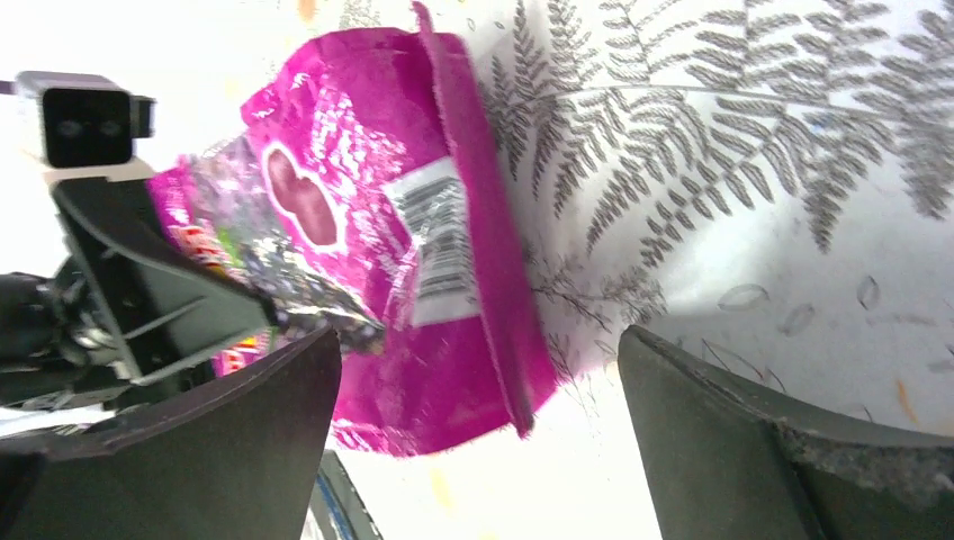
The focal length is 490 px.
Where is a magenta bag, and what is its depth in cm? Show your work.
Position in the image: (345, 205)
Endpoints: (290, 58), (409, 453)
Span in the image = √((409 - 290)² + (453 - 58)²) = 413 px
True span ≈ 13.0 cm
Depth = focal length · true span / span in the image = 490 · 13.0 / 413 = 15.4 cm
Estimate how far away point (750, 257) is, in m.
0.119
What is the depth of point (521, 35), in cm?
17.0
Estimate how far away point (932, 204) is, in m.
0.091
